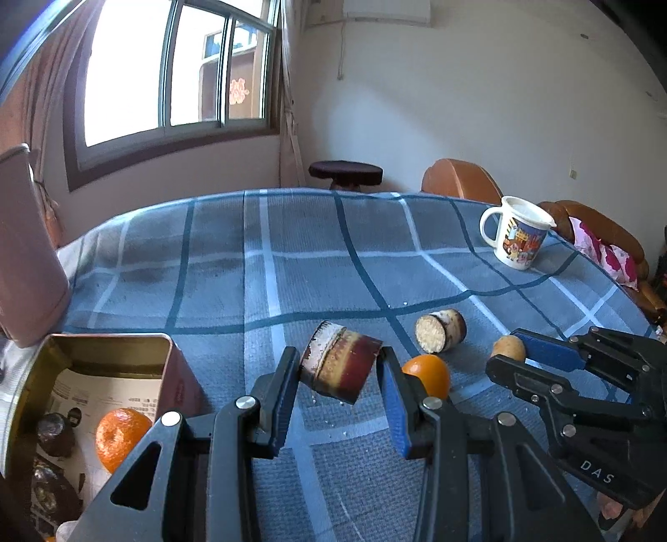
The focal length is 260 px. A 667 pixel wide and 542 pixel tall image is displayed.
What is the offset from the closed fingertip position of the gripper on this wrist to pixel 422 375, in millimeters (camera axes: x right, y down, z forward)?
(54, 21, 17)

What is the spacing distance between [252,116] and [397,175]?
1.464 meters

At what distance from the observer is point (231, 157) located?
1.507 meters

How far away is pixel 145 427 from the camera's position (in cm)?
9.4

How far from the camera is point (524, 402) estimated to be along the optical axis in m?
0.151

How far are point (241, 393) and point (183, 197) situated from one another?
141.9 centimetres

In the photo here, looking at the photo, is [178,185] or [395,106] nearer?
[178,185]

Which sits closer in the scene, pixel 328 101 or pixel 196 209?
pixel 196 209

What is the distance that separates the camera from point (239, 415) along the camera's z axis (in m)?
0.070

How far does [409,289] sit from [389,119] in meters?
2.347

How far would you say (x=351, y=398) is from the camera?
4.11 inches

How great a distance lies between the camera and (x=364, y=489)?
110mm

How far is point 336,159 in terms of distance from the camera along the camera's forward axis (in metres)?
2.318

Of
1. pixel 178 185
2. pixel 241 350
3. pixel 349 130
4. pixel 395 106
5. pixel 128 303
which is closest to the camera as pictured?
pixel 241 350

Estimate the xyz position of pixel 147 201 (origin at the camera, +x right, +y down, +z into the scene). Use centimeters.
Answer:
(-91.2, -41.8, 94.4)

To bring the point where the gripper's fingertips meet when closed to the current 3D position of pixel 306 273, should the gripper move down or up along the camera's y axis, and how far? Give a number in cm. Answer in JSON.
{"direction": "up", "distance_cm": 4.9}

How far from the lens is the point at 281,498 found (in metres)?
0.102

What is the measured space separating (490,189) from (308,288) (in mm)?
1278

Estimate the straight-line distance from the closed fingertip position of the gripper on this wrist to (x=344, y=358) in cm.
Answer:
2.7

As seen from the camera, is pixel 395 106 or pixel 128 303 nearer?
pixel 128 303

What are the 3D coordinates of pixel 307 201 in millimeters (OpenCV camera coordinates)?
(-39, -117, 336)

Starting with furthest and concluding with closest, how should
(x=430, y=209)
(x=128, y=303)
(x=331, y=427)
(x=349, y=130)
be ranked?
(x=349, y=130)
(x=430, y=209)
(x=128, y=303)
(x=331, y=427)

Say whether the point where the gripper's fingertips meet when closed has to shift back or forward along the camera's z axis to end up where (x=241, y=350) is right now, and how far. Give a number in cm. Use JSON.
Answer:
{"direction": "forward", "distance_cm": 5.8}

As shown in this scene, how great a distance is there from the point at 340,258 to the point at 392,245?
0.085m

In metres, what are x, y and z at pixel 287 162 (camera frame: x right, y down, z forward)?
(-0.455, -1.164, 2.158)

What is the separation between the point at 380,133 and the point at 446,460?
2547mm

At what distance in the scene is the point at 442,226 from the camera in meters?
0.372
